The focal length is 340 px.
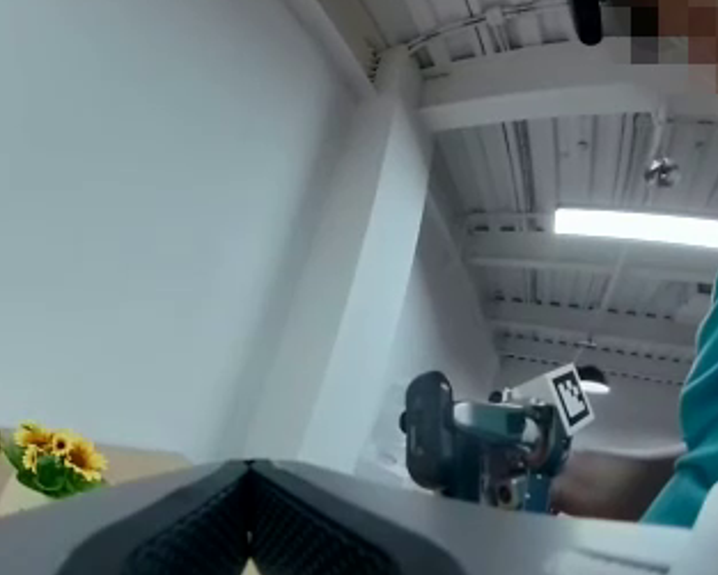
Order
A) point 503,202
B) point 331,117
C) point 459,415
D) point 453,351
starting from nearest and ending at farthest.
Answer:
point 459,415 < point 331,117 < point 503,202 < point 453,351

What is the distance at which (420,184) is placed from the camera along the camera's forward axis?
190.3 cm

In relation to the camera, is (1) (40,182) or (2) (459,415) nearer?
(2) (459,415)

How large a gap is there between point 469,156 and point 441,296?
1193 millimetres

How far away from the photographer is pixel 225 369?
1120 mm

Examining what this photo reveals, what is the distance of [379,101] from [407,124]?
0.589ft

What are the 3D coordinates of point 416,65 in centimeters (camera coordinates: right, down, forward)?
(39.7, -126.1, 190.0)

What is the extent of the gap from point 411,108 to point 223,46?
1.094 meters

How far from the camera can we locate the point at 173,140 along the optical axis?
863 mm

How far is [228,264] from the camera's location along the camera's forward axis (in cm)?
108.9

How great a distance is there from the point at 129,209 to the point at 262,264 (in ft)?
1.791

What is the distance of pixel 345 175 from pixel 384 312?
0.642 metres

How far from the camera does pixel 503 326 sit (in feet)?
16.722

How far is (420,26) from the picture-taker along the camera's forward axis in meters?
1.676

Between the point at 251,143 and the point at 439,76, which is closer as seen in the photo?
the point at 251,143

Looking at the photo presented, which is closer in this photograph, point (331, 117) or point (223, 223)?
point (223, 223)

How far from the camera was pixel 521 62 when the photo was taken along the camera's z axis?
1.689 metres

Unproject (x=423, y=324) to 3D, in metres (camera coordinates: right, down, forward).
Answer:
(0.512, 0.287, 2.865)

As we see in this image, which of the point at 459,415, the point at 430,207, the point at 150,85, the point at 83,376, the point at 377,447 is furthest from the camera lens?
the point at 430,207

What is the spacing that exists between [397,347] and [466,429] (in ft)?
7.225

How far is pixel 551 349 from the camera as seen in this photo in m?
5.200

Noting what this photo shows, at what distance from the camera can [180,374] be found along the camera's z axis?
951 millimetres

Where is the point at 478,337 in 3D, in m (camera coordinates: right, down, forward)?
(1.563, 0.638, 4.692)
